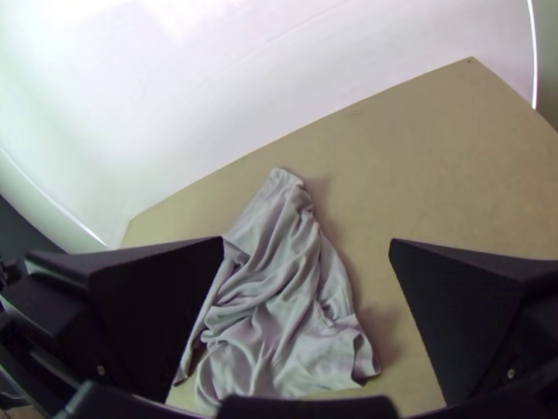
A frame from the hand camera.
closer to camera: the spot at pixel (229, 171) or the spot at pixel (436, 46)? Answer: The spot at pixel (436, 46) sits closer.
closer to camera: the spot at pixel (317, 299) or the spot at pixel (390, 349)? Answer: The spot at pixel (390, 349) sits closer.
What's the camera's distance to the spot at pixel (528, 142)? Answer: Maybe 24.7 centimeters.
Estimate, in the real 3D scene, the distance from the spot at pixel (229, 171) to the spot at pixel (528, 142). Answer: That's roughly 64.2 centimeters.
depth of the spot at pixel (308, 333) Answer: It's about 29.8 centimeters away.
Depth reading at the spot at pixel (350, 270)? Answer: Roughly 33.6 centimeters from the viewpoint.
